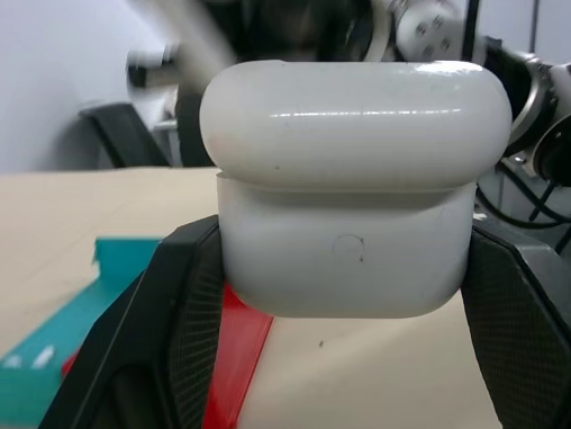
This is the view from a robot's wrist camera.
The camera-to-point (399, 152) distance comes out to 70 millimeters.
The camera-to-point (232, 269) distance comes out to 88 millimeters.
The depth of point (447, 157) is 71 millimeters.
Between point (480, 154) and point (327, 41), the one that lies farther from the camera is point (327, 41).
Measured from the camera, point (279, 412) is 230 millimeters away.
